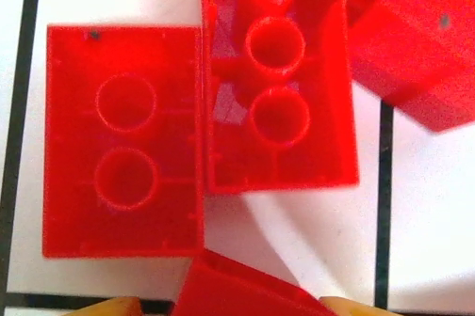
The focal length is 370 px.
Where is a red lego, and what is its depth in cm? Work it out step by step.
Location: (124, 177)
Edges: (123, 26), (123, 256)
Span in the image = 256 - 26 = 230 px
Physical span: about 4.8 cm
Distance = focal length * physical span / span in the image = 370 * 4.8 / 230 = 7.7 cm
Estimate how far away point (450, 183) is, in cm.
10.4
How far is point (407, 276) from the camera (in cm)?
10.1
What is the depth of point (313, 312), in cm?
6.9
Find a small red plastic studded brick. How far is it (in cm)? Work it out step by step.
Location: (279, 118)
Edges: (204, 72), (347, 67)
Span in the image = sqrt((347 - 204)^2 + (72 - 67)^2) = 143 px
Physical span: about 2.9 cm
Distance = focal length * physical span / span in the image = 370 * 2.9 / 143 = 7.5 cm
